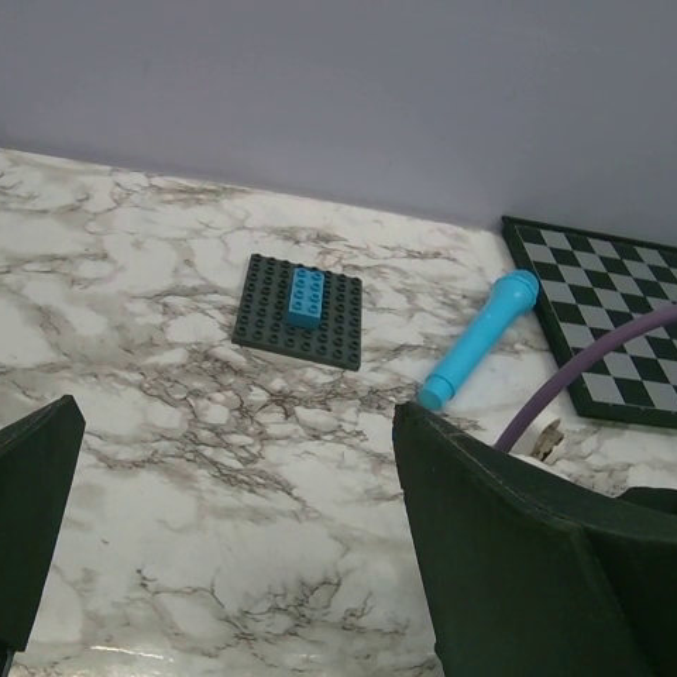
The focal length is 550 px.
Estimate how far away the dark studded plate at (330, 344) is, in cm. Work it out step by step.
True size ≈ 12.7 cm
Edges: (241, 298), (360, 325)
Size in pixels = √((360 − 241)² + (325 − 298)²) = 122 px
Distance = focal length × true size ÷ size in pixels = 550 × 12.7 ÷ 122 = 57.3 cm
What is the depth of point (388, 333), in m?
0.59
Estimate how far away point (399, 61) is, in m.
0.60
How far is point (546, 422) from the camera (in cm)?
54.2
